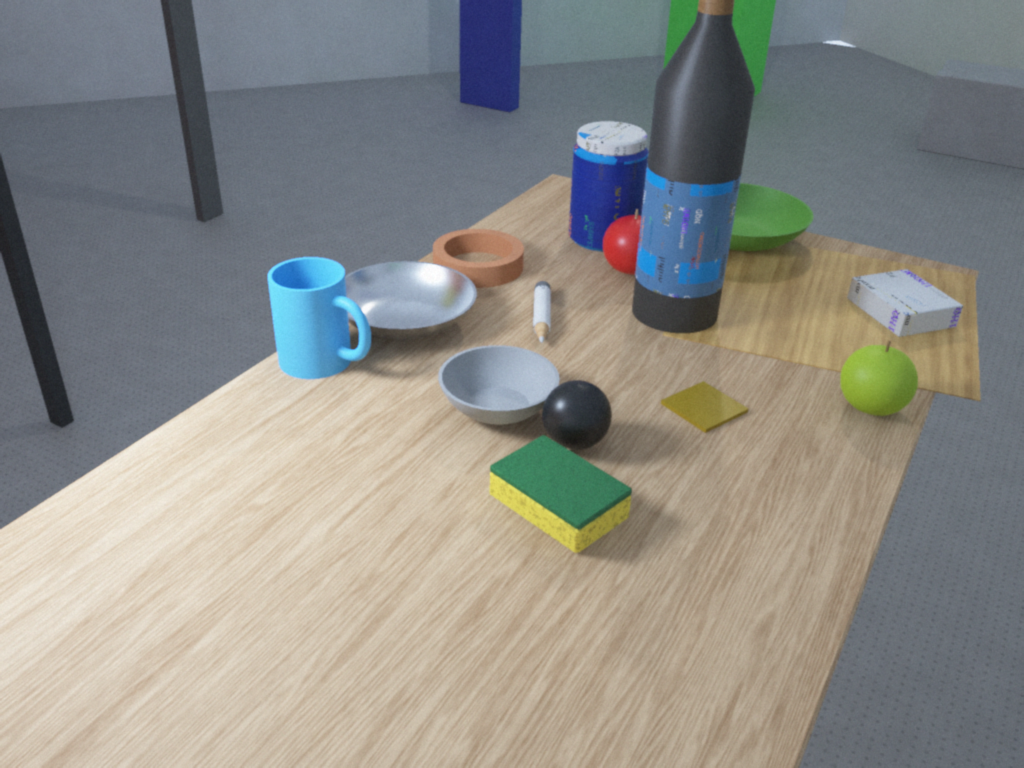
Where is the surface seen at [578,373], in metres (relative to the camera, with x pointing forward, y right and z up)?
(0.880, 0.061, 0.010)

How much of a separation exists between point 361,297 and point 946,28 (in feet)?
14.43

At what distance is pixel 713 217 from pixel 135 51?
3.64m

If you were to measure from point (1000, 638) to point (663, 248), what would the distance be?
110.1 cm

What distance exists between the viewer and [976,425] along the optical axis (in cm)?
210.2

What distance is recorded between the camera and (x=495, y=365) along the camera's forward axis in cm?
85.4

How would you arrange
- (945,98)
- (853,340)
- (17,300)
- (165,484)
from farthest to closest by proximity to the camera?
(945,98) → (17,300) → (853,340) → (165,484)

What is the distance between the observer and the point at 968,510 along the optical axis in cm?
185.7

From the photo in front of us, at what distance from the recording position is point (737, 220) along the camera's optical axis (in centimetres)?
117.5

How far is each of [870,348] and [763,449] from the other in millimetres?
135

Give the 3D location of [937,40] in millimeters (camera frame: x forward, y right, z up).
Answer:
(4506, 2015, 1627)

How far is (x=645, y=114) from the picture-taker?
3.93 meters

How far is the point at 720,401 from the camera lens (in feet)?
2.75

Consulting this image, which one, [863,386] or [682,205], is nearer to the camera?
[863,386]

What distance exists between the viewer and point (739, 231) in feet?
3.77

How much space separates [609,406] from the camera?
0.76 metres

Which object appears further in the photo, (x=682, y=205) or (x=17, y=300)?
(x=17, y=300)
